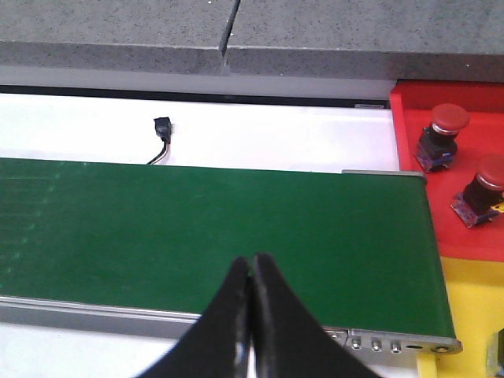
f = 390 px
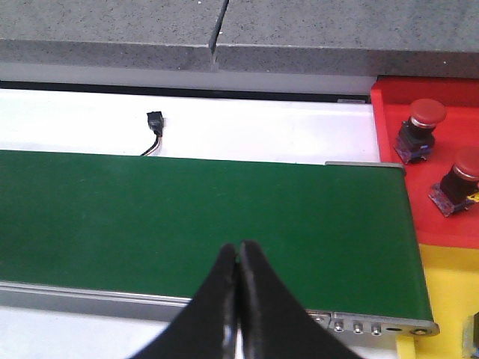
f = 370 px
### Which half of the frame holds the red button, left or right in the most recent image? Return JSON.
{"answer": "right"}

